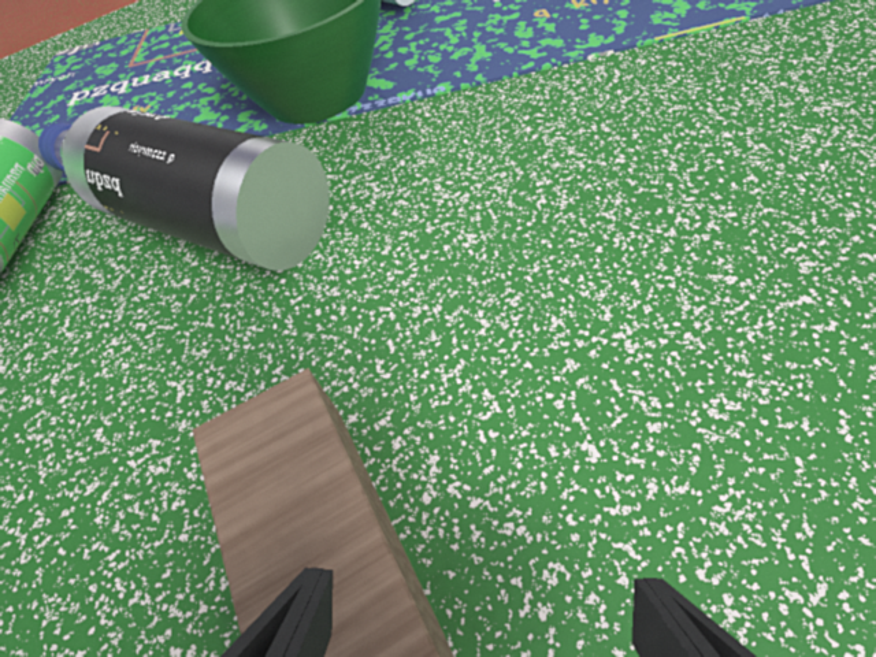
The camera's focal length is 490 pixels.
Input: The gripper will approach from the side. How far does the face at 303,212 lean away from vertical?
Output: ~0°
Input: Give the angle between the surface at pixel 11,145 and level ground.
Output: ~55°
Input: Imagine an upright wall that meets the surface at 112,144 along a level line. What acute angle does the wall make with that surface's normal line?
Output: ~24°
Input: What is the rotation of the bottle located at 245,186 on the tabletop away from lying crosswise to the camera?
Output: ~28°
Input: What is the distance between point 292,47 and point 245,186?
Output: ~11 cm
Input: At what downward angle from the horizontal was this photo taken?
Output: ~53°
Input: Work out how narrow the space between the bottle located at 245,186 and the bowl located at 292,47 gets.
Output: ~5 cm
